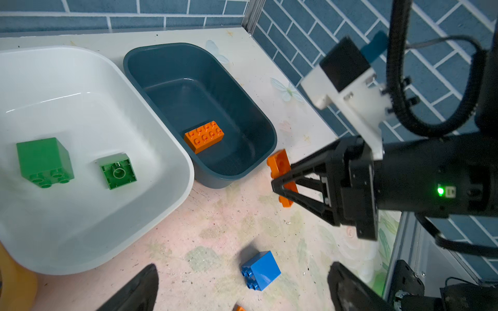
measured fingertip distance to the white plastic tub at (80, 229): 9 inches
